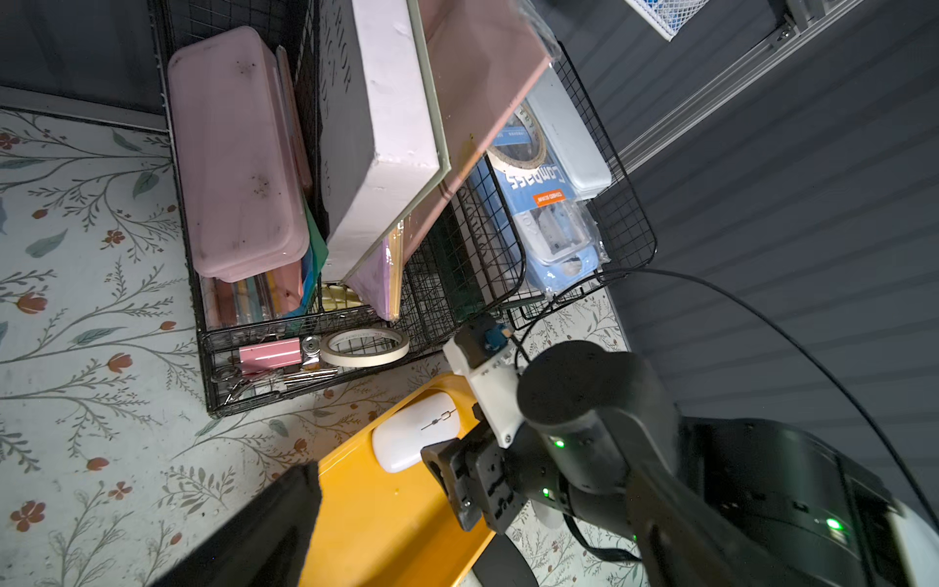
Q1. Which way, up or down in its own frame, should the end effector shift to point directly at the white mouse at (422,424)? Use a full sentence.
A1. To aim directly at the white mouse at (422,424), the end effector must shift, in its own frame, down.

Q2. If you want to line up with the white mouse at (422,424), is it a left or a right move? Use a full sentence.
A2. To center on the white mouse at (422,424), the arm must translate left.

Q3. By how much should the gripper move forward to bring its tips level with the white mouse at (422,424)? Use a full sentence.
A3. Only counting the approach direction, the white mouse at (422,424) is forward of the fingertip plane by 20.9 centimeters.

